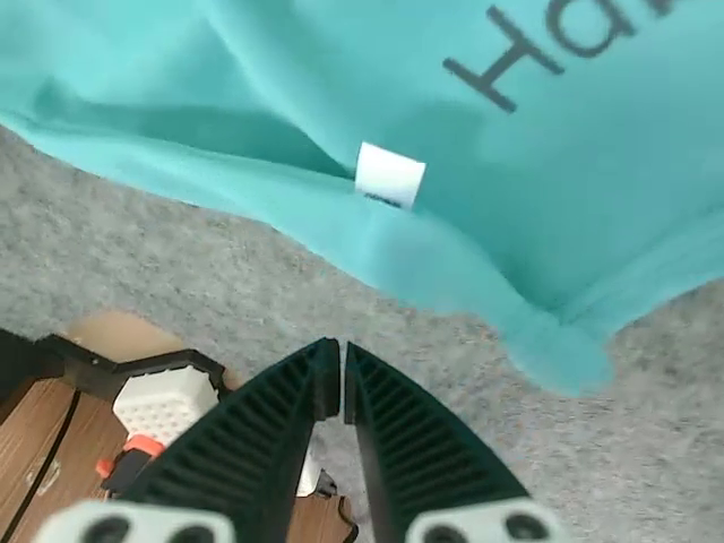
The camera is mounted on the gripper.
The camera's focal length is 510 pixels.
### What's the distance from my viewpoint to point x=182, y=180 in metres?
About 0.125 m

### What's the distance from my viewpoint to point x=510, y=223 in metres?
About 0.130 m

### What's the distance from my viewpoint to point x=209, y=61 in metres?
About 0.116 m

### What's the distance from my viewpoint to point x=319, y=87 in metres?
About 0.112 m

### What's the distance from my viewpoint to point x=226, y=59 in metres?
About 0.115 m

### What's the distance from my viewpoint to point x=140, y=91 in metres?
About 0.124 m

